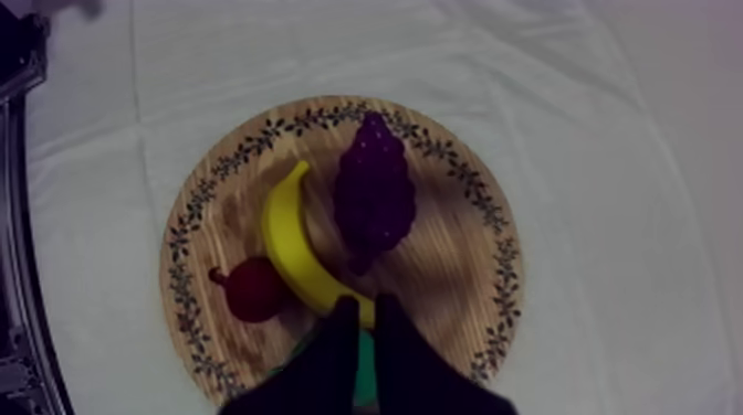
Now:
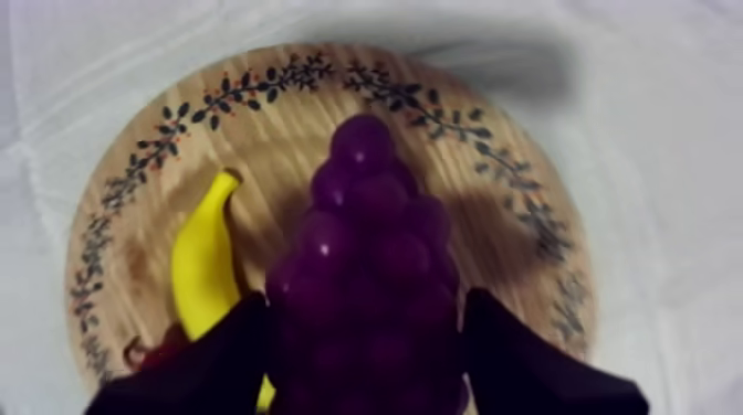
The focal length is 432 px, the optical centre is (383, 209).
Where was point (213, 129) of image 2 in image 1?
[298, 136]
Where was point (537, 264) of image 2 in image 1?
[484, 230]
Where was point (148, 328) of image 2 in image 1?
[227, 261]
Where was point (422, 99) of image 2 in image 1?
[420, 133]
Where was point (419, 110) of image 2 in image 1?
[418, 139]
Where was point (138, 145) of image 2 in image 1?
[246, 138]
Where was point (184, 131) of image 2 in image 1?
[278, 135]
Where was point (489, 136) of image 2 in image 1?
[456, 156]
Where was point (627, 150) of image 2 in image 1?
[540, 172]
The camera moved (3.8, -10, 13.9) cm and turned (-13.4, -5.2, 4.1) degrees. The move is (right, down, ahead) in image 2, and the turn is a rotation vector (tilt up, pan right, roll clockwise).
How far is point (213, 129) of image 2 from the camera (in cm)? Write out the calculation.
In image 1: (298, 136)
Lens distortion: too large to triangulate
Estimated depth: about 20.5 cm
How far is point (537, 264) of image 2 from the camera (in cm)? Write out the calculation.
In image 1: (484, 230)
Lens distortion: too large to triangulate
Estimated depth: about 20.8 cm
